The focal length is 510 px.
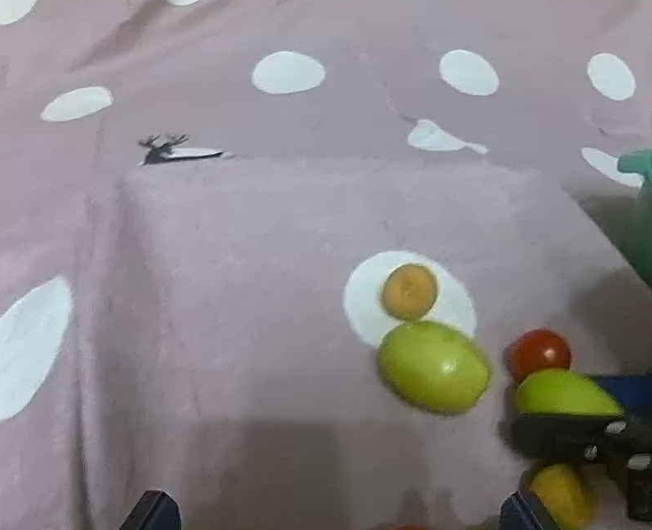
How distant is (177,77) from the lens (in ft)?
1.505

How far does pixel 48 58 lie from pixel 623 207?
1.810 feet

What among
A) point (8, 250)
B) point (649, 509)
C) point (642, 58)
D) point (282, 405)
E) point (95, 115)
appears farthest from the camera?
point (642, 58)

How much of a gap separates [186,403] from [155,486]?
3.9 cm

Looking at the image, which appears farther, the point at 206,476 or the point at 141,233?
the point at 141,233

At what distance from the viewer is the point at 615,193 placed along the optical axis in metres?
0.396

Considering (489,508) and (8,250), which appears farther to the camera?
(8,250)

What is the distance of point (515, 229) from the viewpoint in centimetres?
29.4

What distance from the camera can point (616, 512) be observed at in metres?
0.165

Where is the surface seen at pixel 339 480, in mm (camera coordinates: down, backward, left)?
(79, -174, -5)

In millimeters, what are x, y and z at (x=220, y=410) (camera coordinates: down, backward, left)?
(56, -191, 42)

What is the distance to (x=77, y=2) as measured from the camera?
426 mm

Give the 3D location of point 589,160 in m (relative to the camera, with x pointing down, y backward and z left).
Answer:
(-0.112, -0.445, -0.253)

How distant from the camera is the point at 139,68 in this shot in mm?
460

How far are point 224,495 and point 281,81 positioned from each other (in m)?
0.393

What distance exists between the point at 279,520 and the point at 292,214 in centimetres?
16.5

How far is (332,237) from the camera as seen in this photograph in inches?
10.79

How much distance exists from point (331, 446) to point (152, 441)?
0.069 meters

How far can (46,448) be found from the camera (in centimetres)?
14.2

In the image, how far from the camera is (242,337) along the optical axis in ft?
0.727

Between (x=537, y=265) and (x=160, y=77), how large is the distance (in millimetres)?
383

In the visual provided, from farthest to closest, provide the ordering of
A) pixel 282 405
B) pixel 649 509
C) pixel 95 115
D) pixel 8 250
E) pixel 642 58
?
pixel 642 58
pixel 95 115
pixel 8 250
pixel 282 405
pixel 649 509

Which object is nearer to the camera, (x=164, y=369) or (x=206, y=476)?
(x=206, y=476)
